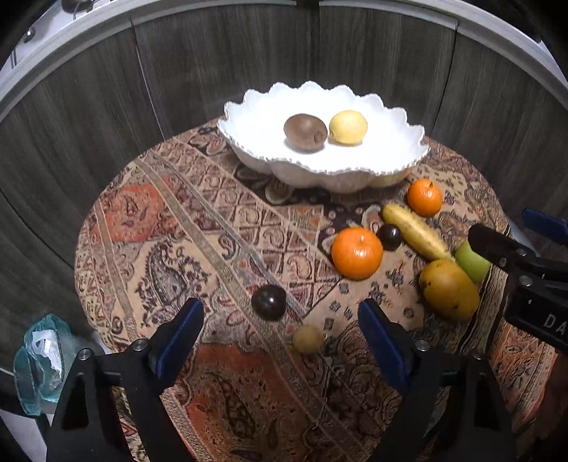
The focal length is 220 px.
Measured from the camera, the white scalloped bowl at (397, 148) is 281 mm away.
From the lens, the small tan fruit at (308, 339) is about 142 mm away.
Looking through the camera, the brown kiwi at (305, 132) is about 268 mm away.
